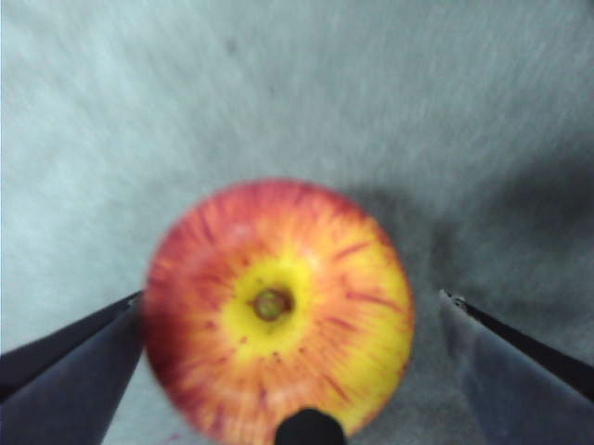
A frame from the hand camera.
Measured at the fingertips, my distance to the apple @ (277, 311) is 4.1 centimeters.
